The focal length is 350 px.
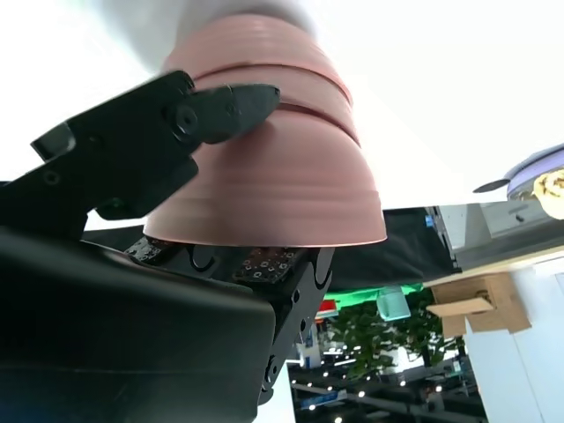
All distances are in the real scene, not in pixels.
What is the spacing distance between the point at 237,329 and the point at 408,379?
199.64 inches

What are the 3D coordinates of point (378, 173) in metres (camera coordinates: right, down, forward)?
(0.129, -0.056, 0.477)

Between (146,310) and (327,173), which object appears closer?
(146,310)

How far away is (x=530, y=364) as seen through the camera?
1.891 meters

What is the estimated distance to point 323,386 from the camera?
182.60 inches

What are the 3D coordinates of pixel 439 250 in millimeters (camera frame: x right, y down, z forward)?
(444, 105, 995)

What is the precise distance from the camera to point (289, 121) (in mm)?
121

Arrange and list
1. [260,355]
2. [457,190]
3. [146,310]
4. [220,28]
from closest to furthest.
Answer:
[146,310] → [260,355] → [220,28] → [457,190]

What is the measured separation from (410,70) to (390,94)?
1.19 inches

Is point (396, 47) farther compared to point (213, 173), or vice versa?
point (396, 47)

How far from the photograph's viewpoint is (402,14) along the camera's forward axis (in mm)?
221

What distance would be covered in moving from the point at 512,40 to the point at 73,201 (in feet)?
1.054

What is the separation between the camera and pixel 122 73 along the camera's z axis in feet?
0.750

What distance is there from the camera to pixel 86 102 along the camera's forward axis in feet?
0.816

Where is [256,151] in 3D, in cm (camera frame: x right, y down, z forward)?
(-0.9, -2.0, 11.3)

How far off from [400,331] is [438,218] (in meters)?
2.690

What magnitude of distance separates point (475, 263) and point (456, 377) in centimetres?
329.3

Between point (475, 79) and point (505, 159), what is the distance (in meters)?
0.260

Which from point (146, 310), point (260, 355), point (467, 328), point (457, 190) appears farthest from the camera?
point (467, 328)

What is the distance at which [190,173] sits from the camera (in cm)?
8.9

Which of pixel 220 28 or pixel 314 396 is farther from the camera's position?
pixel 314 396

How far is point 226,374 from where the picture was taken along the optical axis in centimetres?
7.6

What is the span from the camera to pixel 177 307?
0.065 meters
